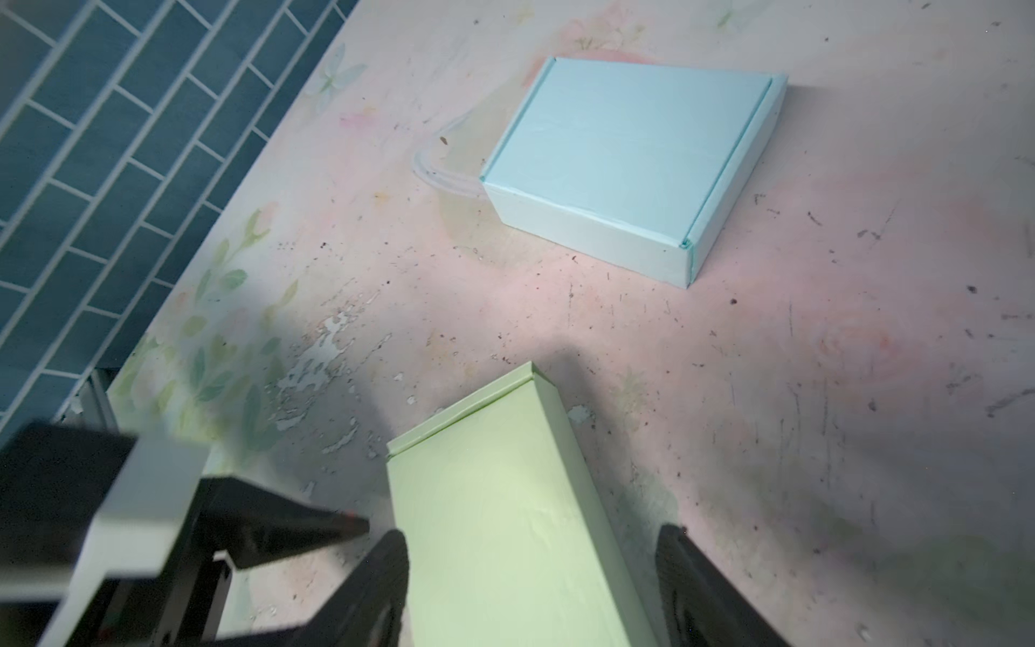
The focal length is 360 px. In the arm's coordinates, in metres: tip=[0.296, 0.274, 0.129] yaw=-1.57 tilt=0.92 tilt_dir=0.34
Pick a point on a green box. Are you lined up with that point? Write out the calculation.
Green box: at (499, 505)
Going straight down, the gripper lands at: (600, 524)
Gap right in the picture ≈ -0.047 m
Gap up in the picture ≈ 0.008 m
Picture right, in the arm's axes = (cos(yaw), sin(yaw)) = (cos(-1.57), sin(-1.57)) = (0.001, -1.000)
Picture up, in the arm's axes = (-sin(yaw), cos(yaw)) = (1.000, 0.001)
Move = gap right · picture right + gap up · picture up = -0.047 · (0.001, -1.000) + 0.008 · (1.000, 0.001) = (0.008, 0.047) m
Target = tip + move = (0.296, 0.274) + (0.008, 0.047) = (0.304, 0.321) m
Distance to move = √(0.008² + 0.047²) = 0.048 m
Lined up (within 0.02 m)? 0.048 ≥ 0.02, so no
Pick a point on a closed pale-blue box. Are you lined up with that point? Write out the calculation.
Closed pale-blue box: at (632, 152)
Going straight down, the gripper lands at: (600, 524)
Gap right in the picture ≈ 0.038 m
Gap up in the picture ≈ 0.185 m
Picture right, in the arm's axes = (cos(yaw), sin(yaw)) = (cos(-1.57), sin(-1.57)) = (0.001, -1.000)
Picture up, in the arm's axes = (-sin(yaw), cos(yaw)) = (1.000, 0.001)
Move = gap right · picture right + gap up · picture up = 0.038 · (0.001, -1.000) + 0.185 · (1.000, 0.001) = (0.185, -0.038) m
Target = tip + move = (0.296, 0.274) + (0.185, -0.038) = (0.481, 0.236) m
Distance to move = √(0.185² + (-0.038)²) = 0.189 m
Lined up (within 0.02 m)? 0.189 ≥ 0.02, so no
